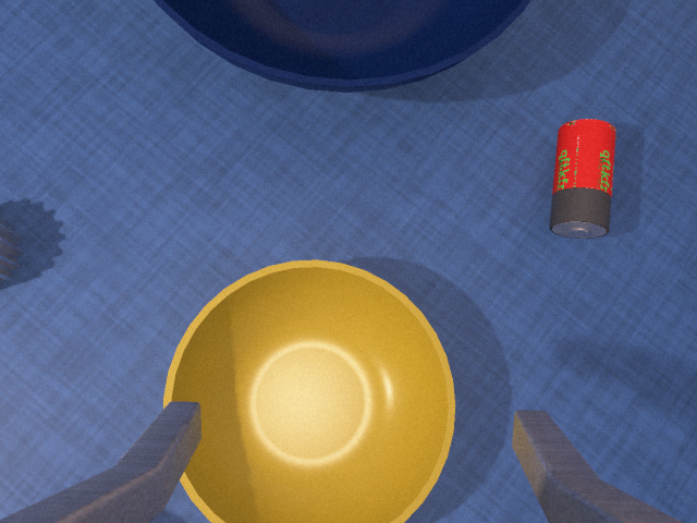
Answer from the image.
Looking at this photo, what's the depth of the battery near 583,179? (in mm) Answer in JSON. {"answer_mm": 280}
How long would a straight line from the battery near 583,179 to the bowl near 314,399 be? (in mm) Answer in JSON. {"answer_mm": 154}
how far away is the bowl near 314,399 from the camera in this shot
(in mm) Answer in JSON. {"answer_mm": 269}
Point 333,425 — depth? (in mm) Answer in JSON. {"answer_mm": 267}
I need to know: is point 263,189 over 600 millimeters from the camera? Answer in JSON. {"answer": false}
Estimate, in the real 3D scene, the distance from point 369,204 to point 263,189. (in mm) Answer in JSON. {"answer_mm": 51}
